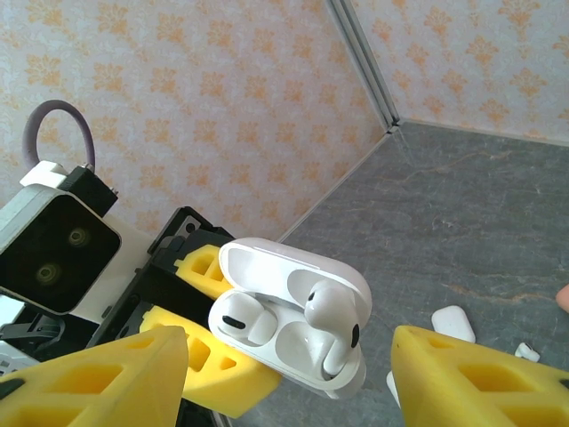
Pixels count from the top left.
Which lateral direction decreases the gripper's distance from the earbud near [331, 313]?
Right.

Relative to the earbud near [331, 313], where is the white charging case near [277, 273] along the camera's left/right, up/down and forward/back axes? (in cm) No need to be exact.
2 centimeters to the left, 1 centimeter up, 2 centimeters forward.

